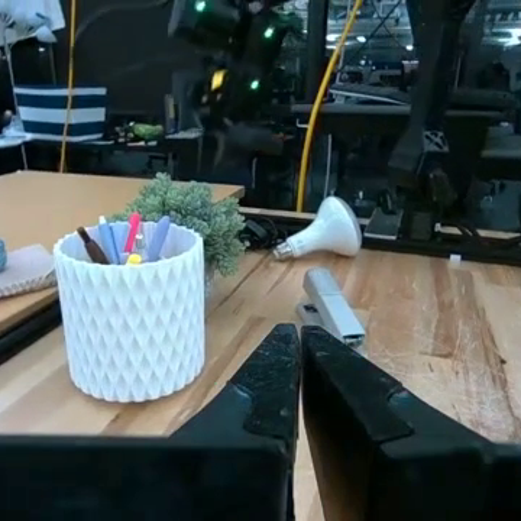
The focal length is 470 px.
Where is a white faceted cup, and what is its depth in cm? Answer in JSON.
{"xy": [132, 306], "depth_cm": 33.9}
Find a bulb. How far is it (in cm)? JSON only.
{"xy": [332, 233], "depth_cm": 67.7}
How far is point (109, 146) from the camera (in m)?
2.266
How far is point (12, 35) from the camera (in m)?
3.474
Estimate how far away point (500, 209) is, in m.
0.932
